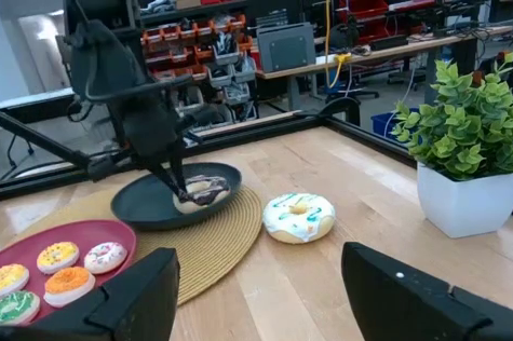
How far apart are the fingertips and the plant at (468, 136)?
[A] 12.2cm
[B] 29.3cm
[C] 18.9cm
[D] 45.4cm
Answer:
B
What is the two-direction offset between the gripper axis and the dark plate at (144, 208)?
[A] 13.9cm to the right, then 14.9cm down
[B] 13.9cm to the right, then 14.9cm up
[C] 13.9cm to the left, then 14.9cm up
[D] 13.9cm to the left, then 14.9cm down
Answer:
D
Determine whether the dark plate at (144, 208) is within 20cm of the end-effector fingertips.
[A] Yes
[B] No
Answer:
B
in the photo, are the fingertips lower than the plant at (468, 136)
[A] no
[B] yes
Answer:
B
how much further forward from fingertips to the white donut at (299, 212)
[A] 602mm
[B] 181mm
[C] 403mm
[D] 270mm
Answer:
D
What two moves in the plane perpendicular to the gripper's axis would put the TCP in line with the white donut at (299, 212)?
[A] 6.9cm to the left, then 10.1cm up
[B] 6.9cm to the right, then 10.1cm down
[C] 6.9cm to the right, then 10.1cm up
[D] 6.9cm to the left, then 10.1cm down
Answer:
B
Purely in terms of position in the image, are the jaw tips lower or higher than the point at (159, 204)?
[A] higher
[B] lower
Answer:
B
